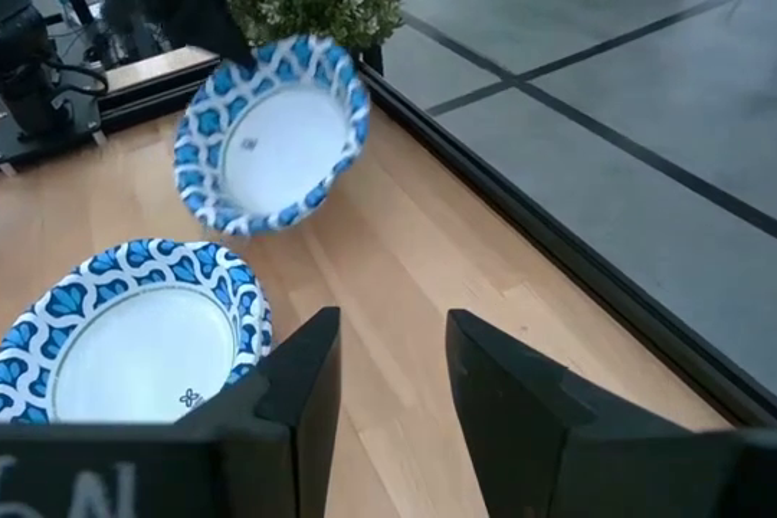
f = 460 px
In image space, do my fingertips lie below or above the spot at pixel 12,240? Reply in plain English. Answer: In the picture, the fingertips are below the spot at pixel 12,240.
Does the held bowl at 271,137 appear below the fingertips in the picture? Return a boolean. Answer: False.
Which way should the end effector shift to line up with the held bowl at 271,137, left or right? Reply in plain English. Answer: Left, no doubt.
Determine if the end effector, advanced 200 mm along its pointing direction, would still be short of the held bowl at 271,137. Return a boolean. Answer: true
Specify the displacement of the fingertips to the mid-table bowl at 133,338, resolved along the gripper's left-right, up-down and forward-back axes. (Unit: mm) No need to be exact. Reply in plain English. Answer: 169 mm to the left, 122 mm down and 207 mm forward from the fingertips.
